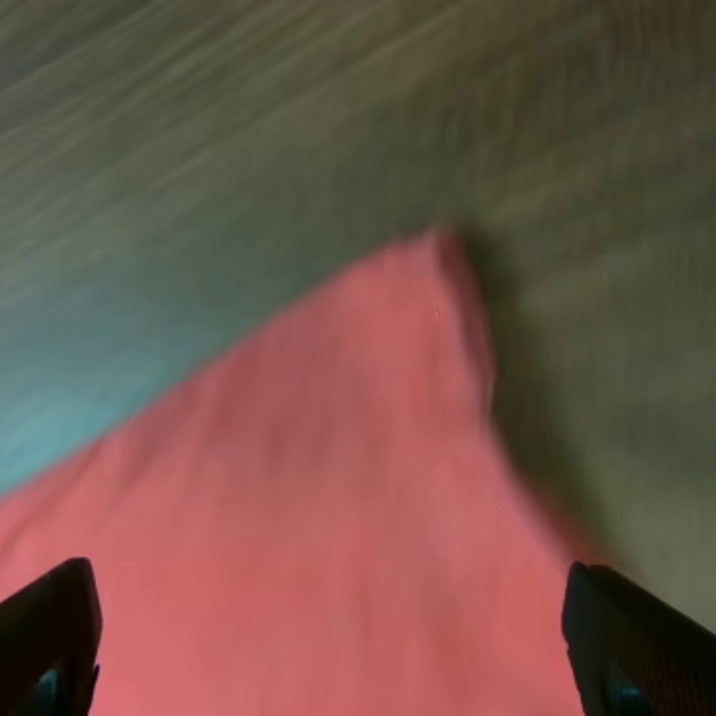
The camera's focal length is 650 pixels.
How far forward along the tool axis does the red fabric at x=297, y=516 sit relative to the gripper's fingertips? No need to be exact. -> About 7 centimeters.
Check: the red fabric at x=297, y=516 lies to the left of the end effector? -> Yep
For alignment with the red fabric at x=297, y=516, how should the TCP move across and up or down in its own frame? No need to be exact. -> 1 centimeter left, 5 centimeters down.
